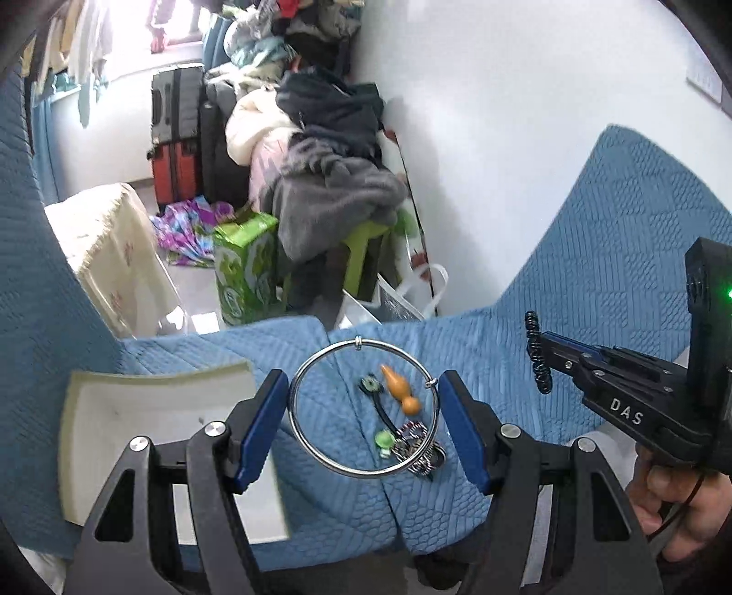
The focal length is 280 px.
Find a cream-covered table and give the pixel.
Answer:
(109,256)

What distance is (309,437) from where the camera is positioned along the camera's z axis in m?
0.318

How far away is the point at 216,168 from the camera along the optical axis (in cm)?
110.6

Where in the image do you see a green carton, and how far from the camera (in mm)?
[248,270], 734 mm

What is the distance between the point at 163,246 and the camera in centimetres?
100.8

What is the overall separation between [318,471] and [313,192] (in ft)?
1.950

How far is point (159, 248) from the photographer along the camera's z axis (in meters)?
1.041

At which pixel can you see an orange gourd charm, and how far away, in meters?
[400,389], 0.373 meters

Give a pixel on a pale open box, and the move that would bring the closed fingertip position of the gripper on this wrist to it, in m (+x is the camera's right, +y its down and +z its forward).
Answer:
[151,425], offset (-0.277, 0.128, 0.134)

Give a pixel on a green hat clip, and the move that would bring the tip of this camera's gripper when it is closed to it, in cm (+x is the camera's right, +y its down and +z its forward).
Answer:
(384,440), offset (2.8, 14.1, 19.5)

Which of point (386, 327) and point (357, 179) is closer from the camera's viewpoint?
point (386, 327)

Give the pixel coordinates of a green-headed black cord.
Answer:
(379, 406)

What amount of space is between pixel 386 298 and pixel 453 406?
2.175 ft

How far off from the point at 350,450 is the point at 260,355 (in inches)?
7.31

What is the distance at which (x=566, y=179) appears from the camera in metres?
0.420

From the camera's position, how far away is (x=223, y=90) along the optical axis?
0.901 metres

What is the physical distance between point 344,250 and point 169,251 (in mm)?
870

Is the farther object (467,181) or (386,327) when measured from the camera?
(467,181)

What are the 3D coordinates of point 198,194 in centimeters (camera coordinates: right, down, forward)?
(-86.9, -56.8, 123.1)

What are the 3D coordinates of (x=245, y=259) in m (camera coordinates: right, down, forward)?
(-0.310, -0.112, 0.698)

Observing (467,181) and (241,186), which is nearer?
(467,181)

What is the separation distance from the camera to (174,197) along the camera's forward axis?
1178 mm

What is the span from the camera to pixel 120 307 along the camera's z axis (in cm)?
40.3
